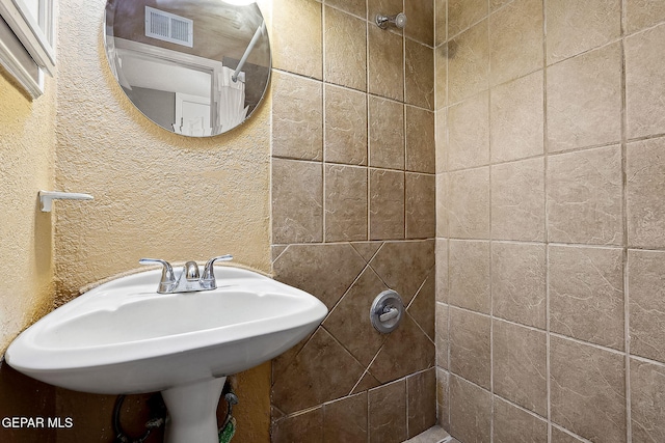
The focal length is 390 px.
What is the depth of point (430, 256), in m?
1.55
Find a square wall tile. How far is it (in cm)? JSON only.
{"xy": [585, 100], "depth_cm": 110.8}
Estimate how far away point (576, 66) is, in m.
1.13
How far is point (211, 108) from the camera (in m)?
1.15
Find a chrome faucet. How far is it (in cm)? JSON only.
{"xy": [186, 276], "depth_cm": 102.2}
